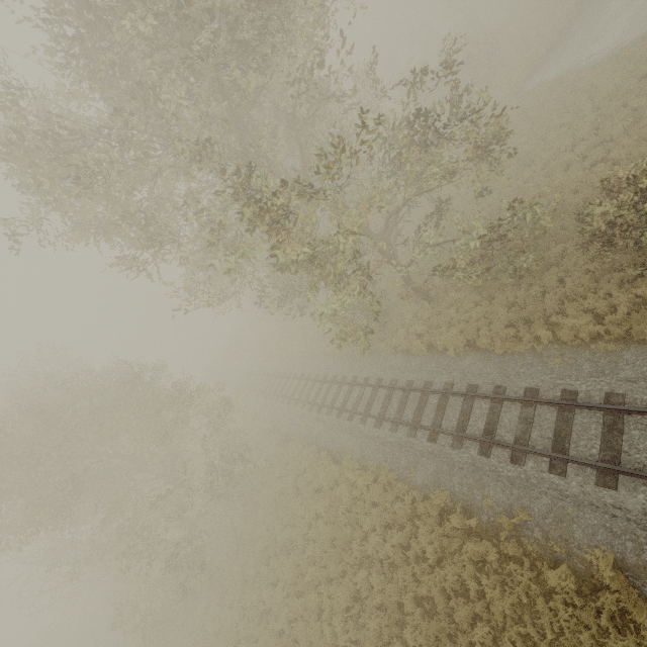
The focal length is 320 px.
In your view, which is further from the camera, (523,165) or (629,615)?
(523,165)

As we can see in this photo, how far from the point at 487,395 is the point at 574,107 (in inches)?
673

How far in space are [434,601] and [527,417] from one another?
20.2 ft

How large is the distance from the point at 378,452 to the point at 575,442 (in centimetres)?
739

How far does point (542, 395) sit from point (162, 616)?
23553mm

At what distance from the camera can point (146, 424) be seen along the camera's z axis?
17.3 metres

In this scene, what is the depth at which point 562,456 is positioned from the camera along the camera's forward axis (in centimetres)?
863

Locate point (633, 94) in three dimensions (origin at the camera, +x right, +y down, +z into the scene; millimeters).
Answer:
(14083, -10407, 14703)

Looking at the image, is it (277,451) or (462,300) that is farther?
(277,451)

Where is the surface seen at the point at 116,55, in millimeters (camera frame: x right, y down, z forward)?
(-5707, -7409, 8930)

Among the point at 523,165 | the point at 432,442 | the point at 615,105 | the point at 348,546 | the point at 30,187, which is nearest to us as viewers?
the point at 30,187

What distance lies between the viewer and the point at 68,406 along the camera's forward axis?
17188 millimetres

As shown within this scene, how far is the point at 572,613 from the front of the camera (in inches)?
299

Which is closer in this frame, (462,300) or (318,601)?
(318,601)

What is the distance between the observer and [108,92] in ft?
33.1

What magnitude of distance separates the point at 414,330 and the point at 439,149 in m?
8.74

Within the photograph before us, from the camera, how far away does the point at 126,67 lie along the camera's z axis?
9391 millimetres

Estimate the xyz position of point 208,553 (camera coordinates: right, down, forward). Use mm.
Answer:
(-7321, 14674, 20641)

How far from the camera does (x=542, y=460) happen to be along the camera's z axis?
9141mm

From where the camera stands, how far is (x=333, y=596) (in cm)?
1226

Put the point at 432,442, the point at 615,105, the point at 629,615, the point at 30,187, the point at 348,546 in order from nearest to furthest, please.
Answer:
1. the point at 629,615
2. the point at 30,187
3. the point at 432,442
4. the point at 348,546
5. the point at 615,105

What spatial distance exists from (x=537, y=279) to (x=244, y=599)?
1996 cm
